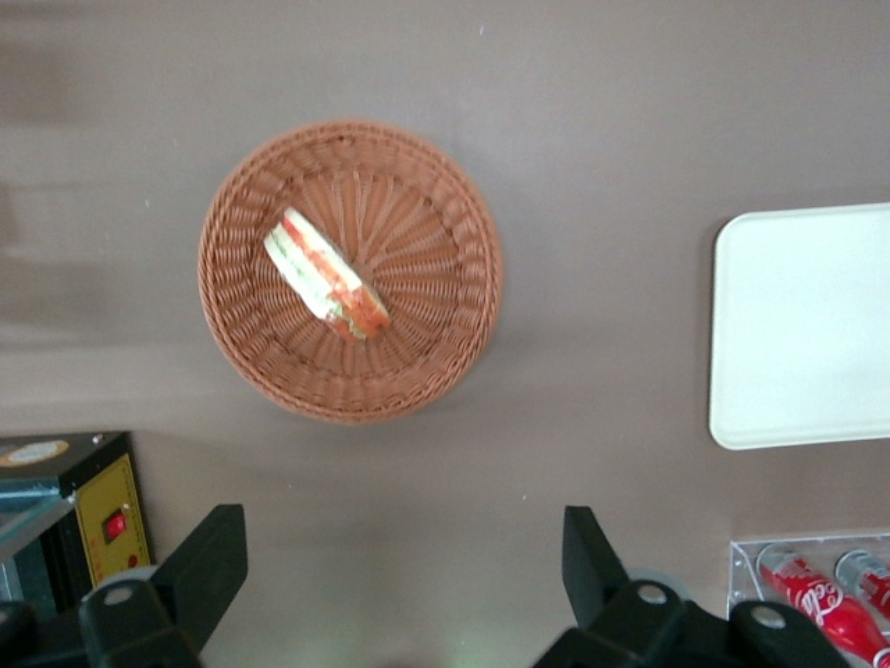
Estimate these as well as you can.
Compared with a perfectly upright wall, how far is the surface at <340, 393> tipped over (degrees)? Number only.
33

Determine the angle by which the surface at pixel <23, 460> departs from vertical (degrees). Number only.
0

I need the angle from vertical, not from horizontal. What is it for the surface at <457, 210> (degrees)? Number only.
34

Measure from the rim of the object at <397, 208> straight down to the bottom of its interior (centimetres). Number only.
4.6

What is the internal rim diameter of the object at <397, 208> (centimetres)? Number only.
27.5

